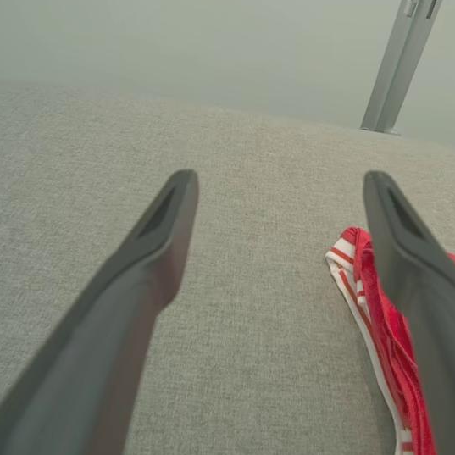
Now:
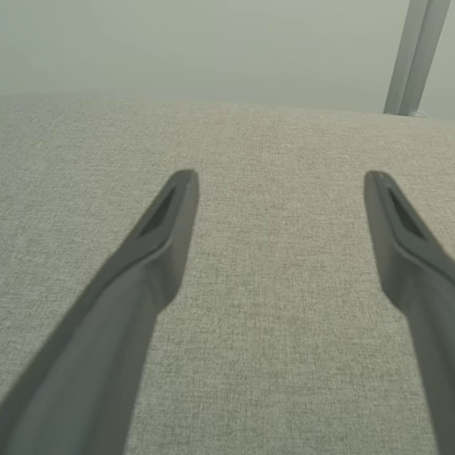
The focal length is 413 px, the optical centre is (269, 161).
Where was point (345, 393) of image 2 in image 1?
[312, 391]
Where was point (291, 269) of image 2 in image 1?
[267, 272]
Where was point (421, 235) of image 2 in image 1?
on the gripper
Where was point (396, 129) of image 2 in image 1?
[373, 145]
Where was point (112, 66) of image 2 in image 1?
[97, 58]
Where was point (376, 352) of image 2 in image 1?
[342, 354]
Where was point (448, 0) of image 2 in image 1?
[430, 25]
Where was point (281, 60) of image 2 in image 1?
[267, 68]
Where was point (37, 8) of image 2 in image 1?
out of view
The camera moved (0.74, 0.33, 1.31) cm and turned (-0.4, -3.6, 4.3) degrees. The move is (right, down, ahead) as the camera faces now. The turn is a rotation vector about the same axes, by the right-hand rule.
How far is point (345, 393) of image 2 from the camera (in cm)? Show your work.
In image 1: (312, 391)
Lens distortion: small
With the camera's turn undone = (312, 391) rotated by (0.4, 3.6, -4.3) degrees = (355, 385)
Parallax in x = 355 - 345 = 10 px
Pixels from centre = 355 - 269 = 86 px
Depth = (focal length × move right - pixels from centre × move ahead) / parallax = (413 × 0.74 - 86 × 1.31) / 10 = (305.62 - 112.66) / 10 = 192.96 / 10 = 19.3 cm
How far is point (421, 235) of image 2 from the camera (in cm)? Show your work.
In image 1: it moves with the camera, so can't triangulate
Depth ≈ 8.9 cm
